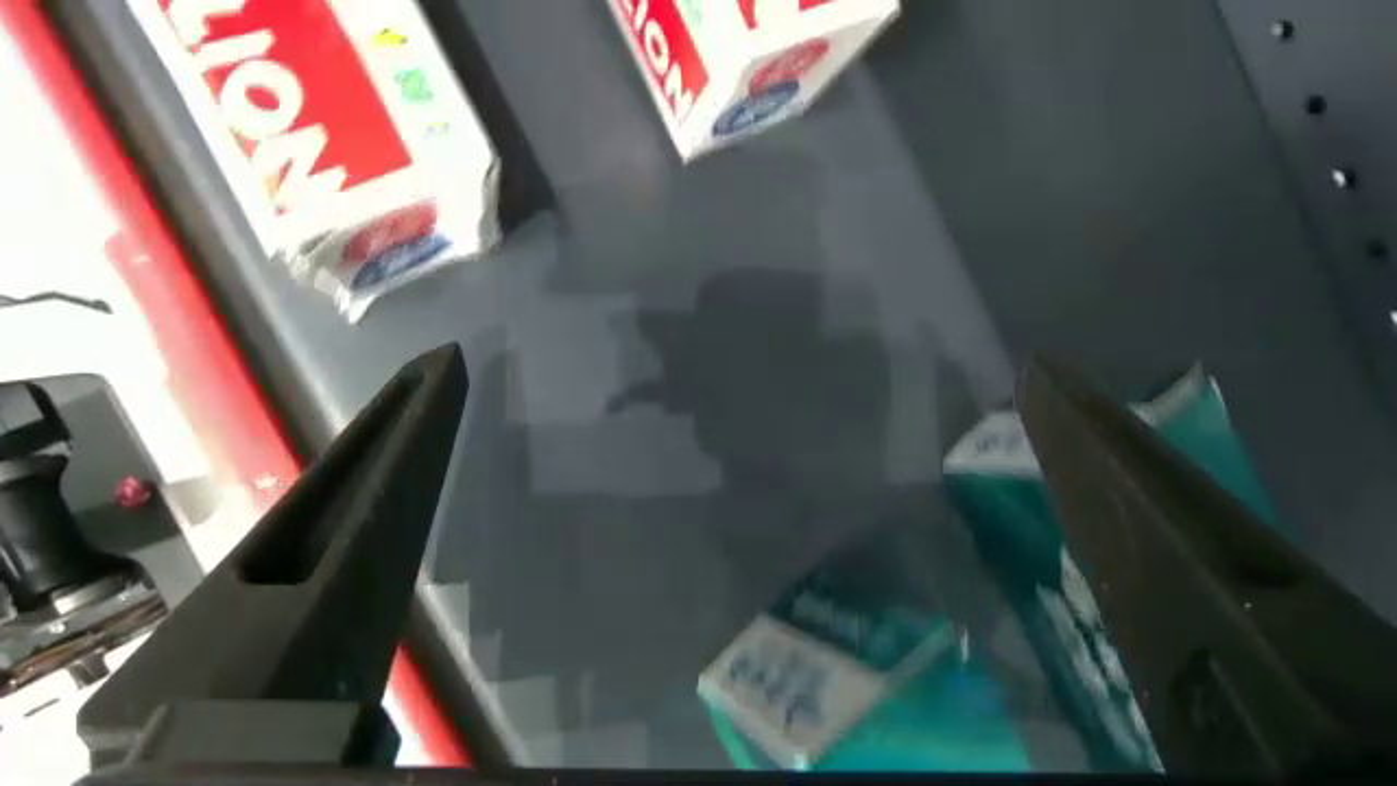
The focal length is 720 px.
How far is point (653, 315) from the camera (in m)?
0.179
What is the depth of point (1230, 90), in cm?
22.5
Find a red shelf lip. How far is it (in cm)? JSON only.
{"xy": [215, 389], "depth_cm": 14.2}
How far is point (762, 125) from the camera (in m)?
0.179
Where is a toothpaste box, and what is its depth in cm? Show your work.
Location: (328, 101)
Opposite edges: (224, 171), (439, 52)
Apparent span = √((439 - 224)² + (171 - 52)²) = 246 px
True span ≈ 3.7 cm
Depth = focal length × true span / apparent span = 720 × 3.7 / 246 = 10.8 cm
